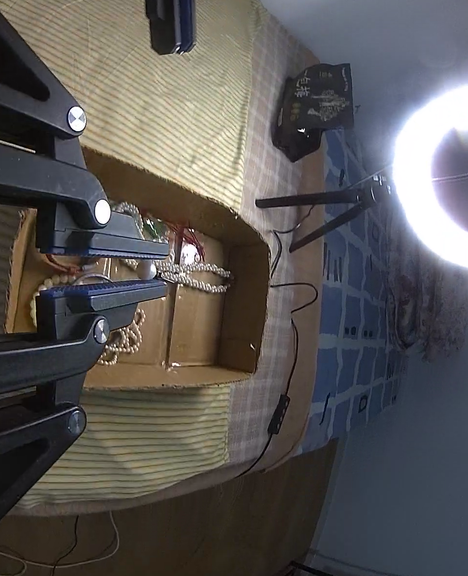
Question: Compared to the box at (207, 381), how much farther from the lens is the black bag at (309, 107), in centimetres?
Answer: 17.6 cm

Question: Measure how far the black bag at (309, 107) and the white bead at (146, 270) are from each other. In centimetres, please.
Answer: 42.3 cm

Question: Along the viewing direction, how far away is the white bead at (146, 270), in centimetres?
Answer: 29.0 cm

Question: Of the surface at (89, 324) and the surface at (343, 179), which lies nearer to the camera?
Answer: the surface at (89, 324)

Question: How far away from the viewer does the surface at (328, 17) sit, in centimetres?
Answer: 49.5 cm

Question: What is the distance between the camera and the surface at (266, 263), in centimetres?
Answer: 35.5 cm

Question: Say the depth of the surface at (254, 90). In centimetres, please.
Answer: 45.2 cm

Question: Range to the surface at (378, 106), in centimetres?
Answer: 77.2 cm

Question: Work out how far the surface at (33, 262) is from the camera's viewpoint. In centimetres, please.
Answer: 21.4 cm

